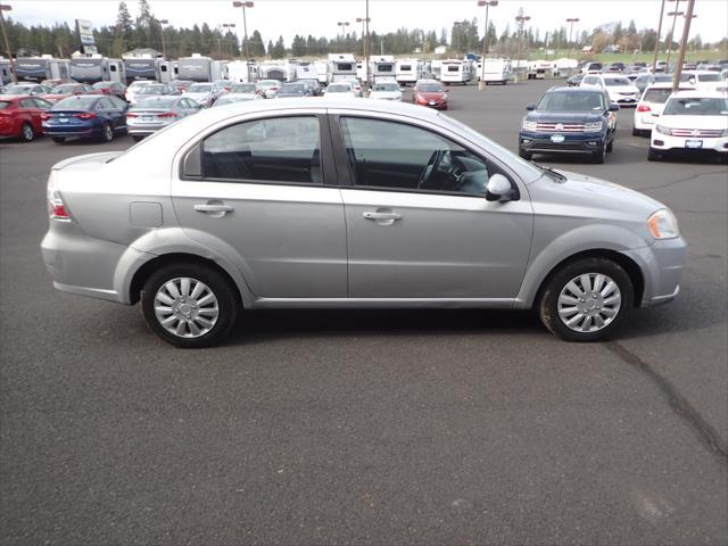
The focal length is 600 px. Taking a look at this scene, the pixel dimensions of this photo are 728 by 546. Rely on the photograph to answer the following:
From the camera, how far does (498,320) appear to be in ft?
16.7

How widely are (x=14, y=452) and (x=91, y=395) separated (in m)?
0.64

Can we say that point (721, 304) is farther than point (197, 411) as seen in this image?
Yes

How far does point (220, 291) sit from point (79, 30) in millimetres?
82099

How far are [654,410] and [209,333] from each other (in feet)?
10.0

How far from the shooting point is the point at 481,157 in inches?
174

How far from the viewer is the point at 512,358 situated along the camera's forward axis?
437cm

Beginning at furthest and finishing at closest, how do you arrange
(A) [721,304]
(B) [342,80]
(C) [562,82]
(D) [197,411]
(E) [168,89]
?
(C) [562,82]
(B) [342,80]
(E) [168,89]
(A) [721,304]
(D) [197,411]

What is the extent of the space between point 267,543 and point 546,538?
1.21m

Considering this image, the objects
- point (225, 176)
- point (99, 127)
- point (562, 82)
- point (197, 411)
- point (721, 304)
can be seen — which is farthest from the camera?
point (562, 82)

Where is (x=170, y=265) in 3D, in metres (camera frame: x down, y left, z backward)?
(-0.05, 1.41, -4.38)

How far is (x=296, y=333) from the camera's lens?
15.8 feet

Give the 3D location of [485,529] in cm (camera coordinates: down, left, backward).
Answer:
(114, -54, -269)

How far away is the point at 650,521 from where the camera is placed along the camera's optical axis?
2.75 metres

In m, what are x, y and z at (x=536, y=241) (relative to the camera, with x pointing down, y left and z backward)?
(-0.23, -1.26, -4.41)

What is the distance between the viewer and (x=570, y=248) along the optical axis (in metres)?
4.43

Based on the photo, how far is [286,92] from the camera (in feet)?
111

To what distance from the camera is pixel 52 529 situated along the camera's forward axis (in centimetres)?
268

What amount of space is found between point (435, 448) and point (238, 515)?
110 cm

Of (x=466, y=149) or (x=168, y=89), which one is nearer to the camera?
(x=466, y=149)

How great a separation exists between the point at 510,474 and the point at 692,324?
9.40 ft

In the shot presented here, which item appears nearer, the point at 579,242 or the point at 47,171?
the point at 579,242

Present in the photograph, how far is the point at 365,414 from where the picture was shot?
3625mm
